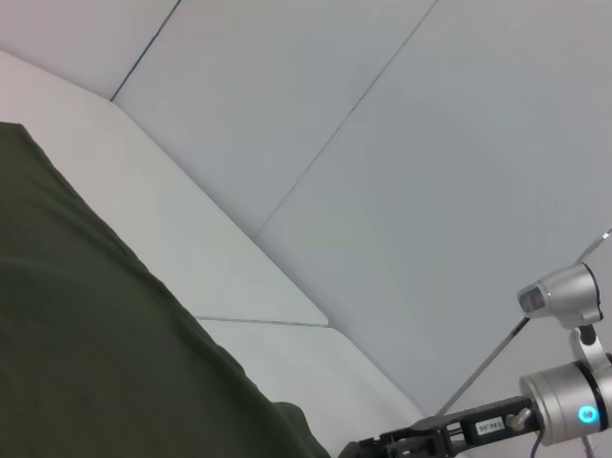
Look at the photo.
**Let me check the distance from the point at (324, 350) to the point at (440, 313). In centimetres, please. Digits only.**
17.5

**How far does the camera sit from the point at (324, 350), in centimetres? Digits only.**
83.4

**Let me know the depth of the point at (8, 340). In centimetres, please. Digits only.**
42.7

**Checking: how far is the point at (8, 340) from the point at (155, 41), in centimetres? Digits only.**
83.6

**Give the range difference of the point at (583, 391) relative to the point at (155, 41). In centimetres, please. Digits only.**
-62.8

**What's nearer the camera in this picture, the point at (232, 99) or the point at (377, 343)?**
point at (377, 343)

